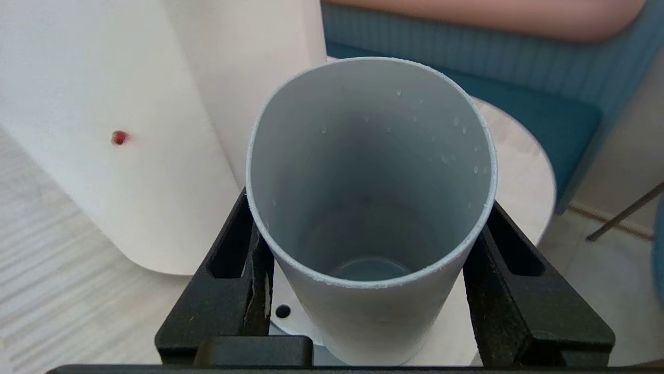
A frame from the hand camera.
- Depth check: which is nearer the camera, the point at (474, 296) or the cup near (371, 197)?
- The point at (474, 296)
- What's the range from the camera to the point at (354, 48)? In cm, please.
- 131.0 cm
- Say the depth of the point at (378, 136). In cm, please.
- 12.4 cm
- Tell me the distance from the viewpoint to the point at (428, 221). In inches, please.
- 5.3 in
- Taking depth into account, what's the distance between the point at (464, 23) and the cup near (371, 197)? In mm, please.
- 1031 mm
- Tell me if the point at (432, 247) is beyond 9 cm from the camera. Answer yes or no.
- Yes
